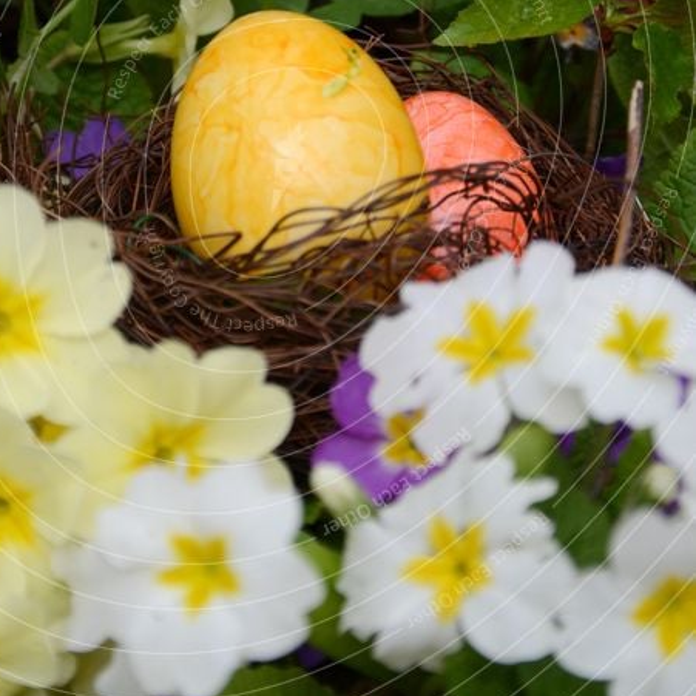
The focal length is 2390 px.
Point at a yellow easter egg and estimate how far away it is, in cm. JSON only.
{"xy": [283, 131], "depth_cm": 38.1}
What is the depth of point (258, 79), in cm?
38.7
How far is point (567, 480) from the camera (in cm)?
34.4
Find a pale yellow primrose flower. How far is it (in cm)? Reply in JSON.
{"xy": [176, 415], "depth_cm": 34.9}
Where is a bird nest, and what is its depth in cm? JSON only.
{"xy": [331, 247], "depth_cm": 38.2}
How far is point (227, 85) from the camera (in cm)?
38.9
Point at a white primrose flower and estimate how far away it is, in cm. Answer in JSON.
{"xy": [192, 581], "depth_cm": 34.7}
